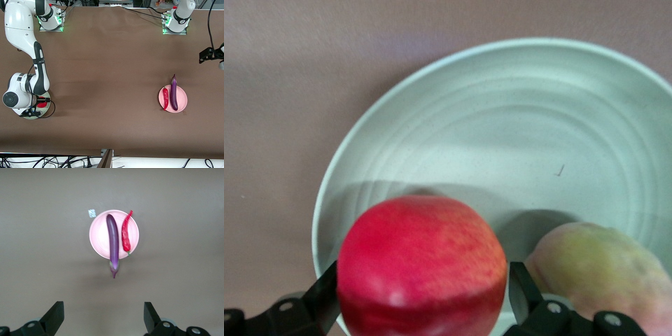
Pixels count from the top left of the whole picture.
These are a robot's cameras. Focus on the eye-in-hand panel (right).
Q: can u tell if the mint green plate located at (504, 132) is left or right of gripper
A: right
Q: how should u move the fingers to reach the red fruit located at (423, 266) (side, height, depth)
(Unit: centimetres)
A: 0.0 to the left, 2.7 up, 5.3 back
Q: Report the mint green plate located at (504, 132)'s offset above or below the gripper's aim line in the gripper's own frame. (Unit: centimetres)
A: 8.1 up
